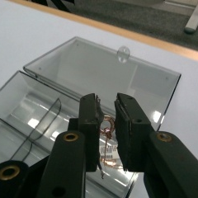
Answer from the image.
**If you stretched a string from the spot at pixel [182, 75] straight to the spot at pixel [105, 175], how long would it be (meters)? Just the number.**
0.180

**Does the gap between the lens and the spot at pixel [72, 24] exceed 0.1m?**
yes

**distance camera the spot at pixel [22, 144]
In meters, please. Just the number.**
0.217

**Tell me the distance from the viewpoint to the spot at pixel [46, 154]. In meters, please. Just the number.**
0.212

**The spot at pixel [105, 175] and the spot at pixel [106, 58]: which is further from the camera?**
spot at pixel [106, 58]

**I'd like the distance from the camera to the spot at pixel [174, 115]. In meters, please. Just the number.**
0.234

